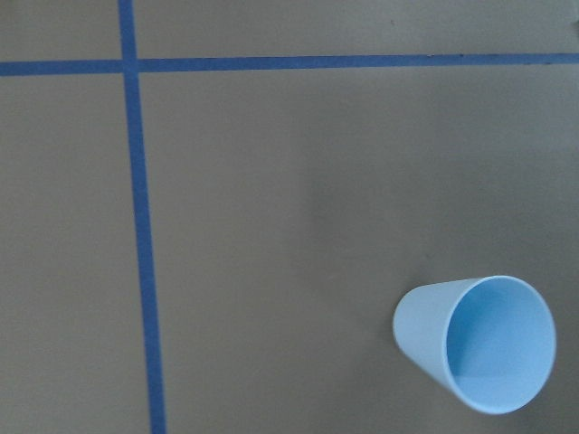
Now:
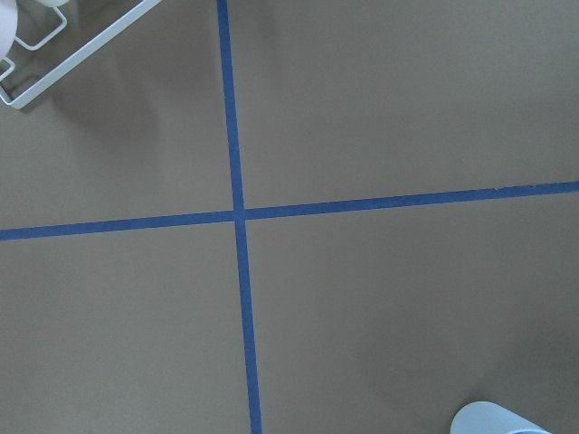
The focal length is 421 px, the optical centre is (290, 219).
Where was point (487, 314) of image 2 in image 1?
[425, 190]
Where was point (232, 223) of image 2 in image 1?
[121, 76]
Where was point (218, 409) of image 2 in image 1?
[101, 321]
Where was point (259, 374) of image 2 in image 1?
[159, 271]
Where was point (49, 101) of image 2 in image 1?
out of view
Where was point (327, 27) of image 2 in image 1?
out of view
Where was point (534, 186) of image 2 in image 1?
[464, 56]
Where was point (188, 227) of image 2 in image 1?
[57, 78]
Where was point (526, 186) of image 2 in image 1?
[457, 55]
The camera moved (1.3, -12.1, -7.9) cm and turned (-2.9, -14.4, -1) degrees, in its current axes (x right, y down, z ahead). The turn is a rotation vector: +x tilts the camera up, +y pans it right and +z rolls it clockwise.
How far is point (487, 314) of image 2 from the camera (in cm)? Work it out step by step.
In image 1: (425, 190)
Lens distortion: small
Without the rotation = (425, 190) rotated by (2.9, 14.4, 1) degrees = (557, 167)
Parallax in y = 167 - 314 = -147 px
Pixels from centre = 167 - 219 = -52 px
Depth = (focal length * move down - pixels from centre * move ahead) / parallax = (421 * (-12.1) - (-52) * (-7.9)) / (-147) = (-5094.1 - 410.8) / (-147) = -5504.9 / (-147) = 37.4 cm
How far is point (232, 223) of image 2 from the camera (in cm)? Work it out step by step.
In image 1: (121, 76)
Lens distortion: small
Without the rotation = (121, 76) rotated by (2.9, 14.4, 1) degrees = (235, 60)
Parallax in y = 60 - 223 = -163 px
Pixels from centre = 60 - 219 = -159 px
Depth = (focal length * move down - pixels from centre * move ahead) / parallax = (421 * (-12.1) - (-159) * (-7.9)) / (-163) = (-5094.1 - 1256.1) / (-163) = -6350.2 / (-163) = 39.0 cm
